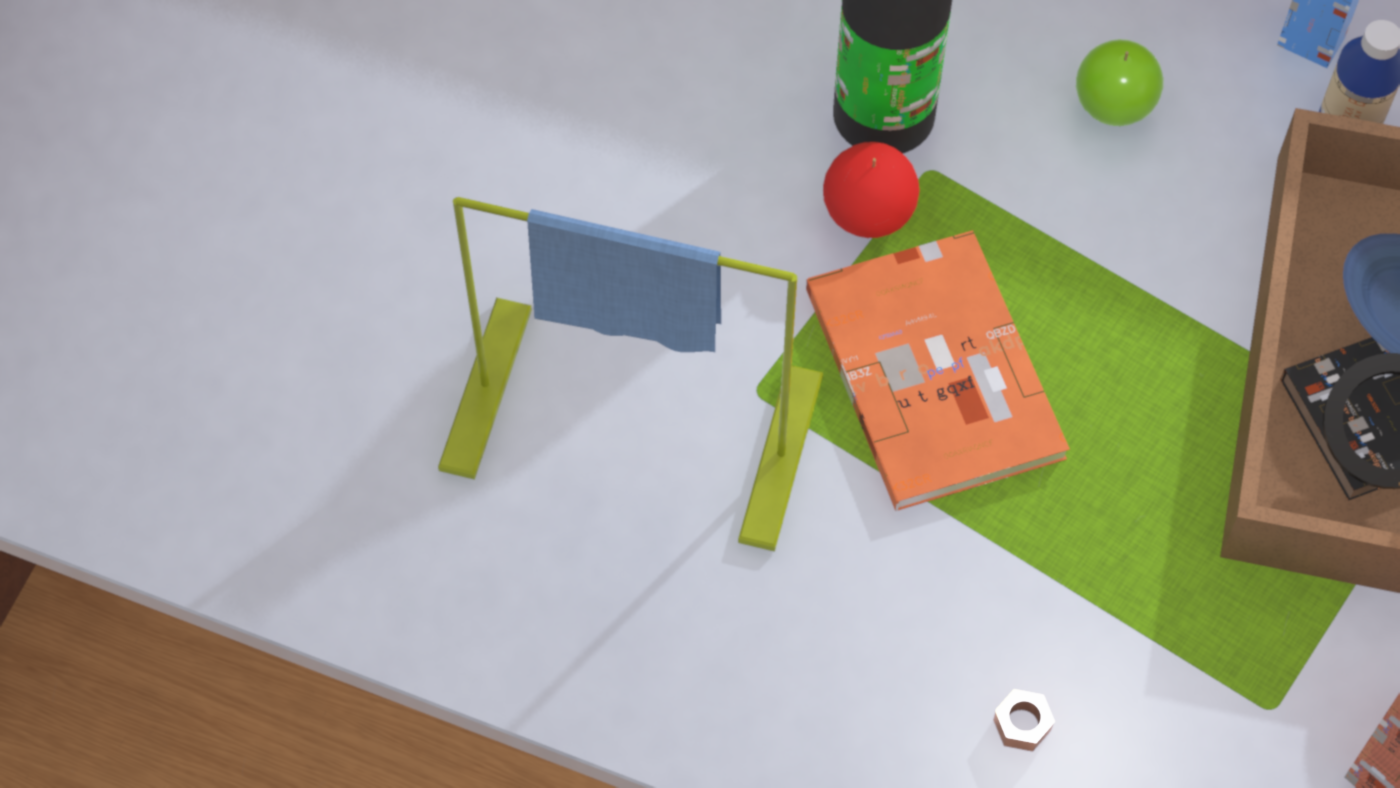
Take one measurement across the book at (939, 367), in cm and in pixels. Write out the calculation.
Physical size: about 14.8 cm
Endpoints: (852, 403), (1018, 336)
Size in the image = sqrt((1018 - 852)^2 + (403 - 336)^2) = 179 px
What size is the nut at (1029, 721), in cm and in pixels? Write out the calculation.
Physical size: about 4.3 cm
Endpoints: (995, 715), (1052, 726)
Size in the image = sqrt((1052 - 995)^2 + (726 - 715)^2) = 58 px
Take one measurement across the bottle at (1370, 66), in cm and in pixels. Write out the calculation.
Physical size: about 9.0 cm
Endpoints: (1351, 117), (1388, 21)
Size in the image = sqrt((1388 - 1351)^2 + (117 - 21)^2) = 103 px
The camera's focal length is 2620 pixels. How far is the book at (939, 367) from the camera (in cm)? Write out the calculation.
Distance from the camera = focal length * physical size / size in the image = 2620 * 14.8 / 179 = 216.6 cm
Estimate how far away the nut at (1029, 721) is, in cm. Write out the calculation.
Distance from the camera = focal length * physical size / size in the image = 2620 * 4.3 / 58 = 194.2 cm
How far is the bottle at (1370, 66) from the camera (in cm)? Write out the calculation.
Distance from the camera = focal length * physical size / size in the image = 2620 * 9.0 / 103 = 228.9 cm
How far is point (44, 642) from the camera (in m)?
2.804
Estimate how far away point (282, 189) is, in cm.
220.4
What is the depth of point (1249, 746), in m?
1.975
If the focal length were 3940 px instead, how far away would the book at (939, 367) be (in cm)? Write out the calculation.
Distance from the camera = focal length * physical size / size in the image = 3940 * 14.8 / 179 = 325.8 cm
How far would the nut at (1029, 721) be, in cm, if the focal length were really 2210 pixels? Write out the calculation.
Distance from the camera = focal length * physical size / size in the image = 2210 * 4.3 / 58 = 163.8 cm
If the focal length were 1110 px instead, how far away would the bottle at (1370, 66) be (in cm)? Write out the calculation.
Distance from the camera = focal length * physical size / size in the image = 1110 * 9.0 / 103 = 97.0 cm
